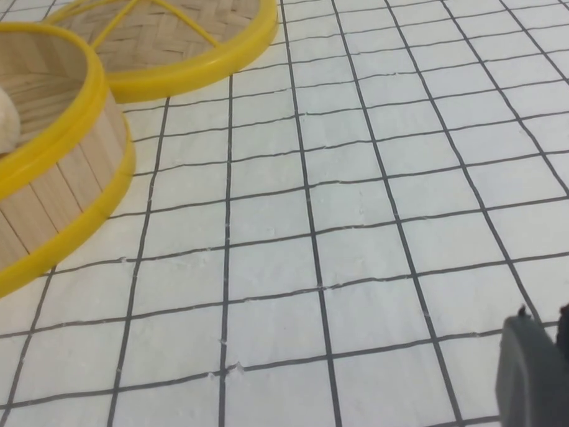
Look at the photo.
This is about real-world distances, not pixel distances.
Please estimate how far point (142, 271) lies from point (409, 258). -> Roughly 143 mm.
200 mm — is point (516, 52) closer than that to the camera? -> Nope.
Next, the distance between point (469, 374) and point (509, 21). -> Roughly 343 mm.
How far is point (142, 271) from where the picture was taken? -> Roughly 312 mm.
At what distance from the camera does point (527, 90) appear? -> Roughly 386 mm.
